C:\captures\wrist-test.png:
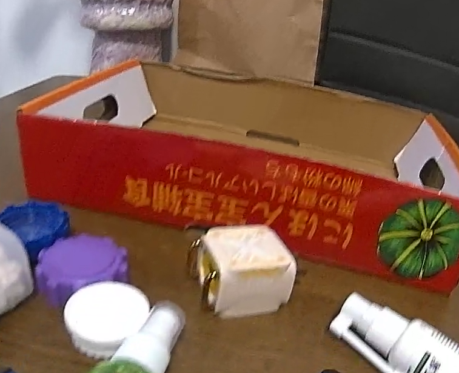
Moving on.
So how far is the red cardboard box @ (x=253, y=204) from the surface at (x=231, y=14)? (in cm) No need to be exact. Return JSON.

{"estimate_cm": 40}

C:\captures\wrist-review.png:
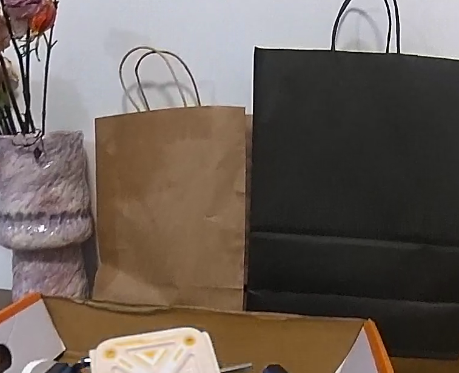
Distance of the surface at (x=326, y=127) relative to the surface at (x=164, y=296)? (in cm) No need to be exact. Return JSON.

{"estimate_cm": 28}

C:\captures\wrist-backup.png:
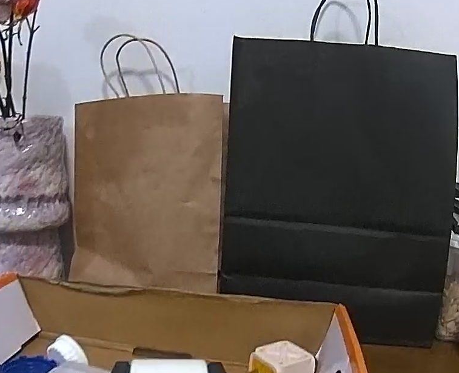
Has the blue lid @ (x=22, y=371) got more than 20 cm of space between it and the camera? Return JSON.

{"estimate": true}

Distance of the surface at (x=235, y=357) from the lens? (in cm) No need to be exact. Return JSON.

{"estimate_cm": 41}

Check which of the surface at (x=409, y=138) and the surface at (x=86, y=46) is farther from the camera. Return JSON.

{"estimate": "surface at (x=86, y=46)"}

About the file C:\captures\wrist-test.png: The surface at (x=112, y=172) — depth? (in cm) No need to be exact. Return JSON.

{"estimate_cm": 30}

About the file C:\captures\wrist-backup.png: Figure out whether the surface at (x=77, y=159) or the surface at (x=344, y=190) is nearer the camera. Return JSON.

{"estimate": "surface at (x=344, y=190)"}

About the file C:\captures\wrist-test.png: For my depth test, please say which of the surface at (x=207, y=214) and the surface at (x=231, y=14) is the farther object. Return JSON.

{"estimate": "surface at (x=231, y=14)"}

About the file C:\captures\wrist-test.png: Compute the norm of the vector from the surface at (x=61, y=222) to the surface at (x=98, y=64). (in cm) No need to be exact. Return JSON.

{"estimate_cm": 42}

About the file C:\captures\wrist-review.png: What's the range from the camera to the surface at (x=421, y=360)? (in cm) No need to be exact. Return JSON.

{"estimate_cm": 45}

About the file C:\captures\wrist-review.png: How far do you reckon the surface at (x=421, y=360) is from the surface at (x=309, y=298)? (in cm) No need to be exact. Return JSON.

{"estimate_cm": 15}

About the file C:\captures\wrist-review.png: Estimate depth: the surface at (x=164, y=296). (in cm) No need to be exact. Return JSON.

{"estimate_cm": 54}

